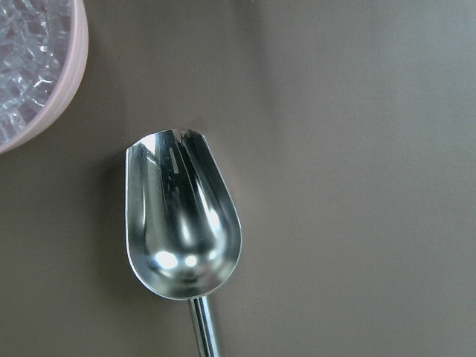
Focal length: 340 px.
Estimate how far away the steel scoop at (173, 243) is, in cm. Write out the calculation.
Actual size ≈ 9.9 cm
Opposite edges: (126, 243), (241, 243)
Apparent size = 241 - 126 = 115 px
Distance = focal length * actual size / apparent size = 340 * 9.9 / 115 = 29.3 cm
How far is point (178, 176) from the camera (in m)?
0.31
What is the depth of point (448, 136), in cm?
34.0
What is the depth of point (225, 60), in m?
0.32
